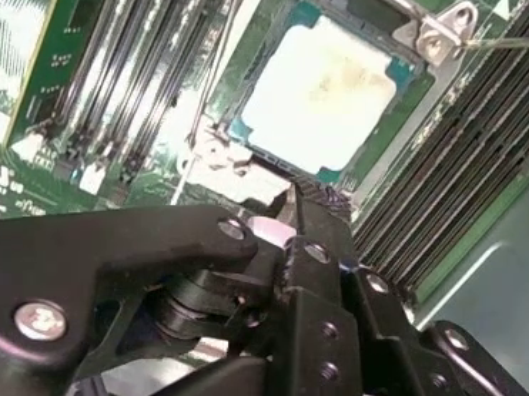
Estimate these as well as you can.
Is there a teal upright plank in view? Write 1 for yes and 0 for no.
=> 0
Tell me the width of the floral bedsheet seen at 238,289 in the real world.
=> no floral bedsheet in view
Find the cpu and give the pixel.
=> 318,96
